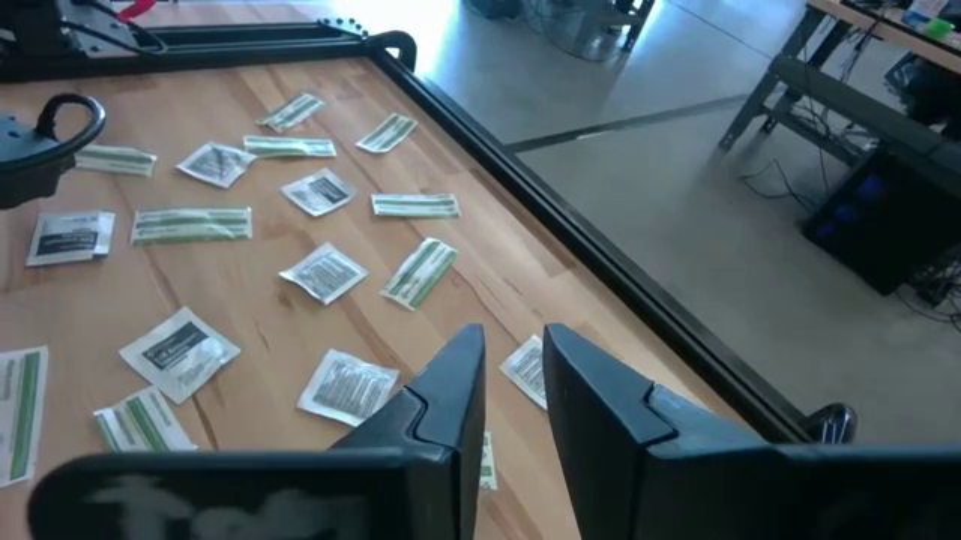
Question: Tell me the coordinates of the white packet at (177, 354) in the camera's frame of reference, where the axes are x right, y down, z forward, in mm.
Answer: [-206, 61, 333]

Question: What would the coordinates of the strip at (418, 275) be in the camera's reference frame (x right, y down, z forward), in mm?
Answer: [-54, 9, 438]

